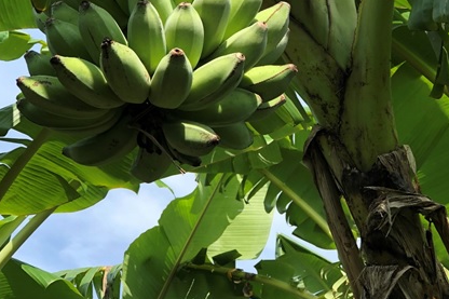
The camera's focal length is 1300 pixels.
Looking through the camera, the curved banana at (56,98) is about 1.71 m away.
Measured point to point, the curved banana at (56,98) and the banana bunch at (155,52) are 0.15 m apart.
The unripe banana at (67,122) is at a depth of 1.75 m.
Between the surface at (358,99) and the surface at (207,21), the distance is 0.37 m.
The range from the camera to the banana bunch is 1.68 m.
